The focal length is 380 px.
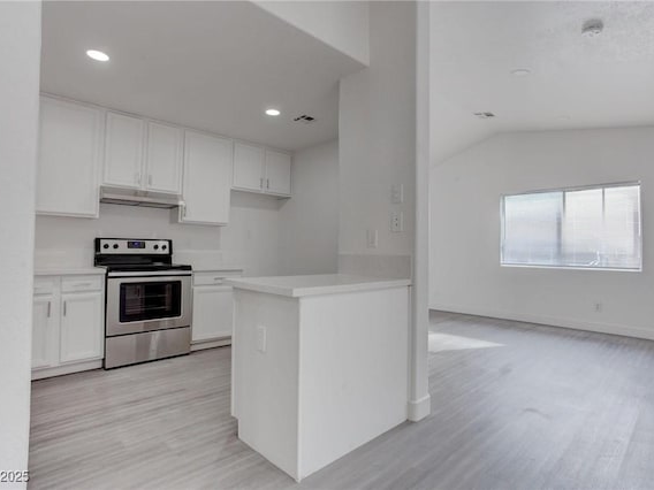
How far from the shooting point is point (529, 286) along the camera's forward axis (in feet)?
18.4

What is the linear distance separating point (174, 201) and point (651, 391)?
457 cm

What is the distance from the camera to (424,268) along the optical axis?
7.94 ft

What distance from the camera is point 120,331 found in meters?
3.41

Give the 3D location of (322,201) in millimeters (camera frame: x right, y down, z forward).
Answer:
(-49, -541, 4724)

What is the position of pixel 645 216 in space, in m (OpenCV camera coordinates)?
(3.97, -0.35, 4.63)

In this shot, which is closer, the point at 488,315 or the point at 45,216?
the point at 45,216

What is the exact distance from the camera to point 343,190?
2.83 metres

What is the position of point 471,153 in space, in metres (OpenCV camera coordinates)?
(2.42, -1.53, 6.26)

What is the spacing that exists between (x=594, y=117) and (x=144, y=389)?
5592 mm

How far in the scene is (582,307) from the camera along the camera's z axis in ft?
16.7

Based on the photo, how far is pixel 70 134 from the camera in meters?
3.37

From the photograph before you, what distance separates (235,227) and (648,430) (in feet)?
14.2

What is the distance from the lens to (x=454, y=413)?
8.02 ft

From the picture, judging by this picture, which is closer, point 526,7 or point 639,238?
point 526,7

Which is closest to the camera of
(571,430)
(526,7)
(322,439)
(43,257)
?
(322,439)

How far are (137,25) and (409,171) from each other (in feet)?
6.12

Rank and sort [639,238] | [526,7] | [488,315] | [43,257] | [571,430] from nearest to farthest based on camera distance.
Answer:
1. [571,430]
2. [526,7]
3. [43,257]
4. [639,238]
5. [488,315]

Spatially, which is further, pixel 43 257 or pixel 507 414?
pixel 43 257

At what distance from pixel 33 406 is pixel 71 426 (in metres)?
0.53

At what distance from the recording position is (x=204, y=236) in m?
4.58

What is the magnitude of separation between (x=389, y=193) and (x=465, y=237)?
4.33 meters

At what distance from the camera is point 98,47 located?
2520mm
